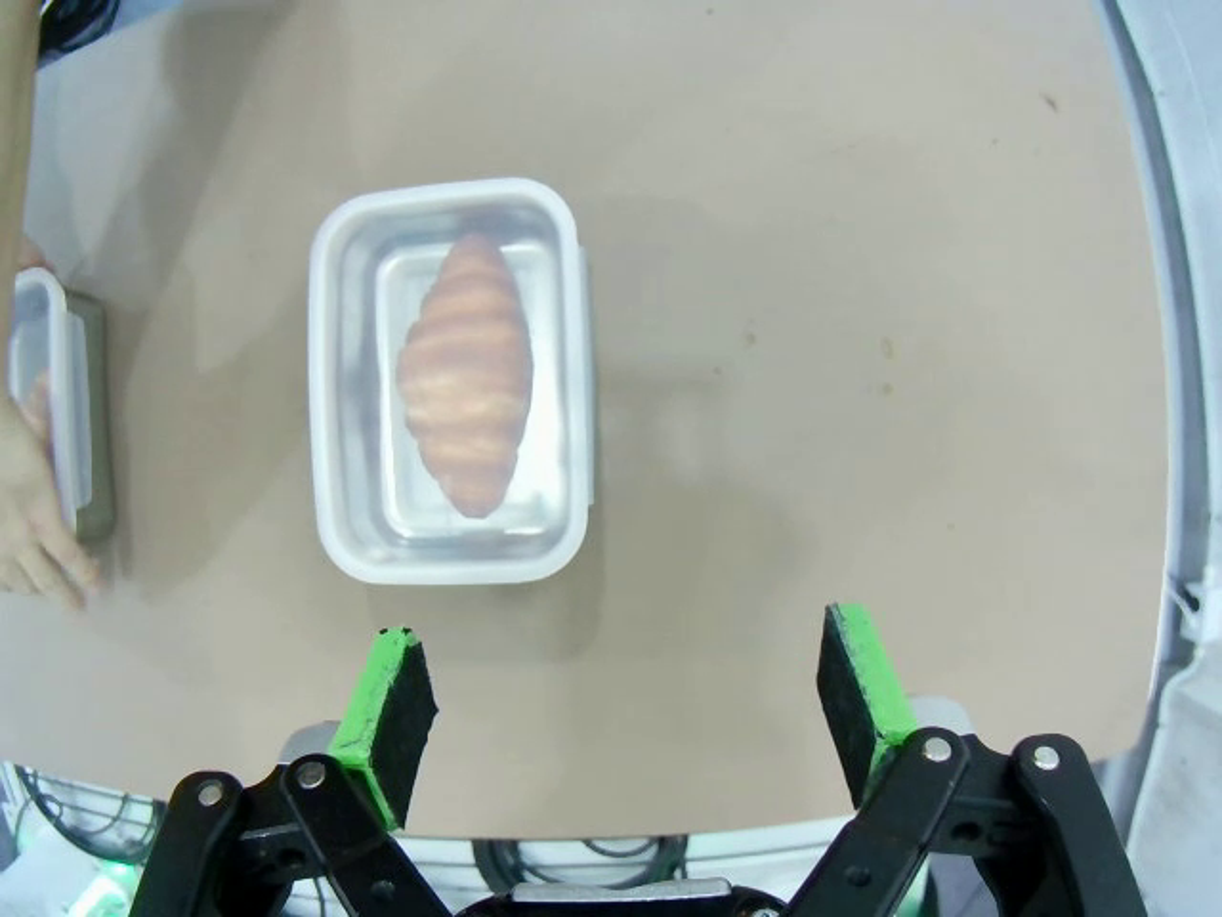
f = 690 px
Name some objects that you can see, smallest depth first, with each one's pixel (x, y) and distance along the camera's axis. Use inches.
clear plastic container: [56, 367], 12.3 in
brown croissant: [464, 367], 12.7 in
clear plastic container: [382, 516], 14.6 in

